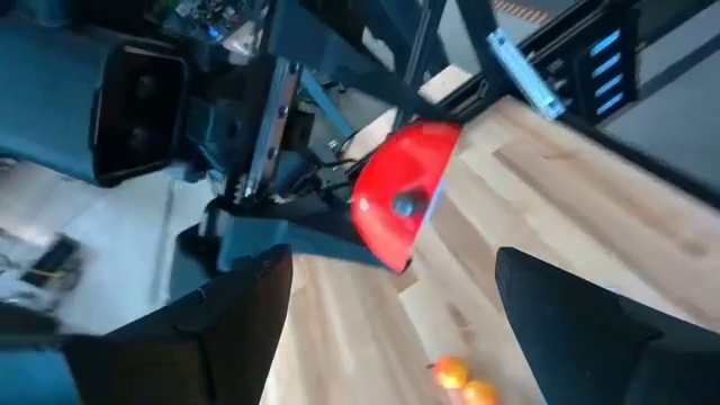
- the small orange fruit at [451, 370] approach depth from fingertips (m): 0.185
- fingertip aim correction toward the small orange fruit at [451, 370] (m): right 0.078, then down 0.221
